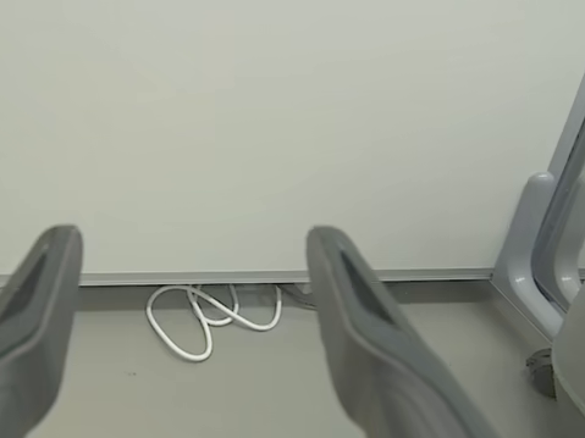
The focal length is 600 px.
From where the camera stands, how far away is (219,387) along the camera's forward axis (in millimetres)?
758

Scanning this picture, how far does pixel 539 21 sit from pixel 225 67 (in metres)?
0.386

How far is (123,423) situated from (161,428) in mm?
45

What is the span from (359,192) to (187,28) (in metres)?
0.320

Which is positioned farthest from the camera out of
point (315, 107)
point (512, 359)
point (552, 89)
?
point (512, 359)

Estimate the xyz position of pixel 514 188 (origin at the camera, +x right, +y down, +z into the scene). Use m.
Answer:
(0.308, -0.044, 0.877)

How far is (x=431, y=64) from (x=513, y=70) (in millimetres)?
111

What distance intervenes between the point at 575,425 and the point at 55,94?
2.228ft

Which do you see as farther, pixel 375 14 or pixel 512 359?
pixel 512 359

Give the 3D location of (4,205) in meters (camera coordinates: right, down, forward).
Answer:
(-0.359, -0.016, 0.705)

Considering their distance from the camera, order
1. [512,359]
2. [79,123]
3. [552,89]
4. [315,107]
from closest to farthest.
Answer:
[79,123] < [315,107] < [552,89] < [512,359]

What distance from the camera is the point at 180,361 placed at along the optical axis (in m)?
0.784

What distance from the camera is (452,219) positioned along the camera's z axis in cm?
88.2

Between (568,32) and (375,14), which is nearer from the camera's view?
(375,14)

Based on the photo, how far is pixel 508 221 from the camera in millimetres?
906

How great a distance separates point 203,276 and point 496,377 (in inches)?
16.69

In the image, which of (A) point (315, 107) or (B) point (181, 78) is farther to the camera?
(A) point (315, 107)

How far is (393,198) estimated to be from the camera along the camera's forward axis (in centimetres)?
83.7

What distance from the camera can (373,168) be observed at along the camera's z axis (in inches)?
31.70

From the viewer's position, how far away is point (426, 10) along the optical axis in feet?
2.326

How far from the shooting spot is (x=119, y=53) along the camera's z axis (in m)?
0.645

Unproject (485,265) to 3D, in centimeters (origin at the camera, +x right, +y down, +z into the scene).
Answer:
(28.8, 6.9, 94.3)

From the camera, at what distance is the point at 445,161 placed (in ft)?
2.711
